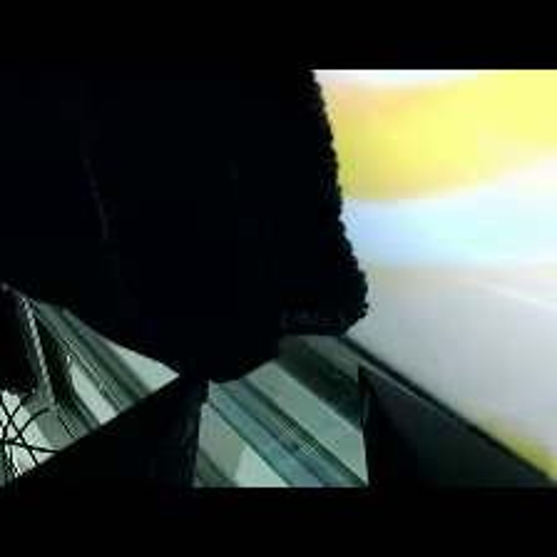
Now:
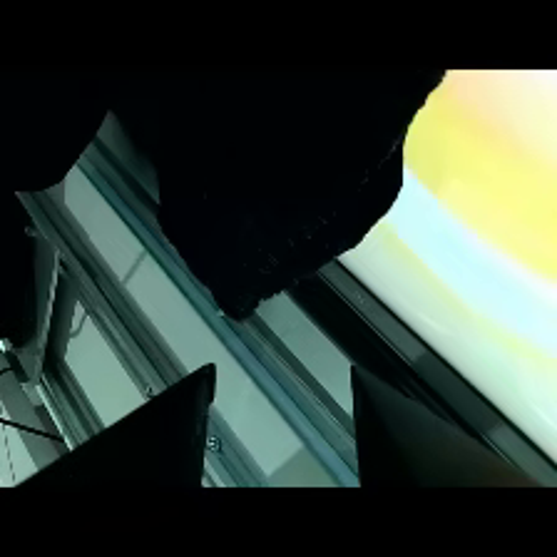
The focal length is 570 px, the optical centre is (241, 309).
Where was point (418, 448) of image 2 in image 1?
on the gripper
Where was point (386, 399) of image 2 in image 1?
on the gripper
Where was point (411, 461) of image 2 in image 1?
on the gripper
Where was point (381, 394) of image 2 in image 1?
on the gripper
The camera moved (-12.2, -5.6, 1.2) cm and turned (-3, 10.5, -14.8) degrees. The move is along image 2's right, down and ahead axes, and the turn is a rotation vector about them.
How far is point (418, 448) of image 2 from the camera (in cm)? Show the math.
In image 1: it moves with the camera, so can't triangulate
Estimated depth ≈ 11.5 cm
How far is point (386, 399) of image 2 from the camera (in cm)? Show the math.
In image 1: it moves with the camera, so can't triangulate
Estimated depth ≈ 14.1 cm
